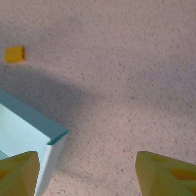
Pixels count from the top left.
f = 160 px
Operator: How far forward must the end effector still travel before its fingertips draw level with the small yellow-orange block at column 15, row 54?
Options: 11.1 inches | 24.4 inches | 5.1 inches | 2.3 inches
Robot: 11.1 inches
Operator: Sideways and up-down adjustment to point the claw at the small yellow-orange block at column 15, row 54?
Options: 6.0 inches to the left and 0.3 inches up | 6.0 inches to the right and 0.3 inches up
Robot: 6.0 inches to the left and 0.3 inches up
